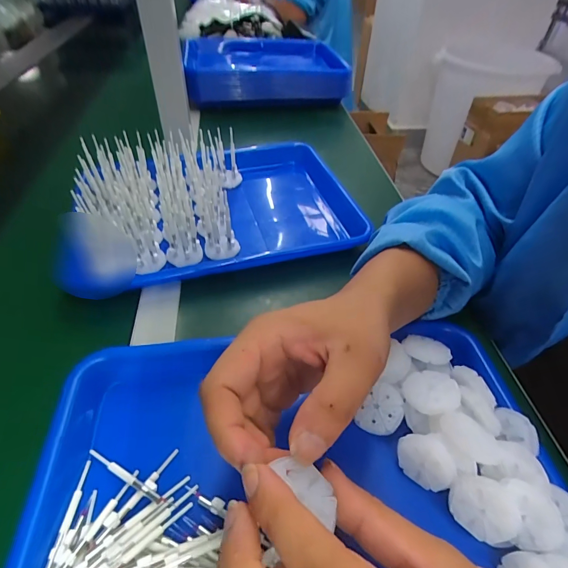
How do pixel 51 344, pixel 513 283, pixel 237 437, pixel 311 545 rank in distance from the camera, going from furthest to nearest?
pixel 51 344, pixel 513 283, pixel 237 437, pixel 311 545

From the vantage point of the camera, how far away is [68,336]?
0.748m

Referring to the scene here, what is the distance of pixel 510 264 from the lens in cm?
30.7

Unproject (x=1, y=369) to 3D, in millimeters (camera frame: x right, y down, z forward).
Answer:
(-519, 156, 662)

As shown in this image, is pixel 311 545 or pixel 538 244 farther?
pixel 538 244

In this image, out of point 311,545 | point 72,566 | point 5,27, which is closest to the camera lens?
point 311,545

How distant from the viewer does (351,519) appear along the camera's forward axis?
161mm

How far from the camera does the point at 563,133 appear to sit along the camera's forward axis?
263 millimetres

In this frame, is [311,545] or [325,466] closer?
[311,545]

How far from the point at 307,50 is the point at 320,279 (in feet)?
2.322

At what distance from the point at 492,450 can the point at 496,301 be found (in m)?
0.151

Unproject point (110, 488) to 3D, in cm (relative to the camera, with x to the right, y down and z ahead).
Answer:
(-11.5, 13.5, 23.8)

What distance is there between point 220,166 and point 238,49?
47.2 centimetres

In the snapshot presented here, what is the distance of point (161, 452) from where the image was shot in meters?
0.259

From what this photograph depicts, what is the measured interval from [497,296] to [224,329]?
0.256 meters

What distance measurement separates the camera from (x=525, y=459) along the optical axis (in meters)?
0.226

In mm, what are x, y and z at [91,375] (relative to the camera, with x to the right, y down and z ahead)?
(-148, 70, 277)

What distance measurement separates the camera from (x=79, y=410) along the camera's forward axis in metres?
0.266

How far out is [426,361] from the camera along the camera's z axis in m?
0.283

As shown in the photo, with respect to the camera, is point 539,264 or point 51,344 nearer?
point 539,264

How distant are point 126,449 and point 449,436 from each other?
22.3cm

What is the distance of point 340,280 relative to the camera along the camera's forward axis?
397 mm

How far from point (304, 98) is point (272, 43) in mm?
265
